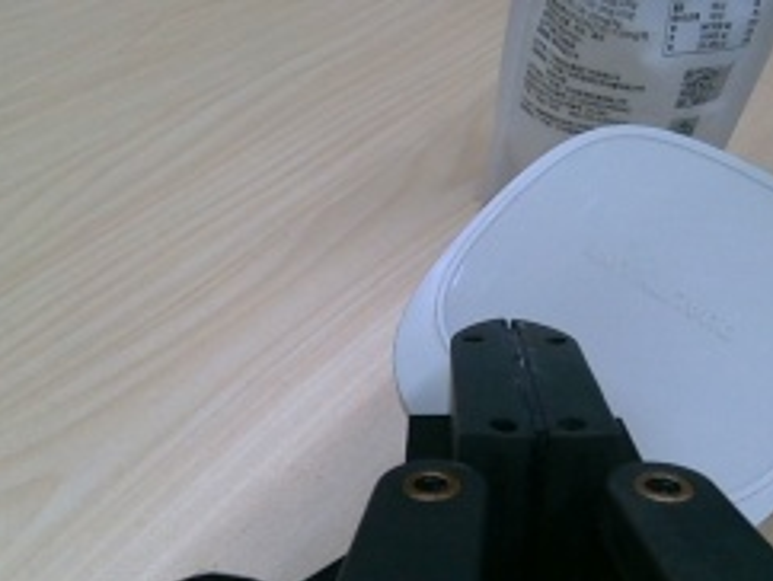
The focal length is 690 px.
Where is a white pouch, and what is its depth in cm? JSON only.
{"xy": [611, 62], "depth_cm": 22.9}
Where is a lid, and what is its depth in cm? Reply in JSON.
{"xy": [643, 247], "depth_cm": 13.4}
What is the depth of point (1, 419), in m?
0.23
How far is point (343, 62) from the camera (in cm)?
36.8
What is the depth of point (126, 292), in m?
0.27
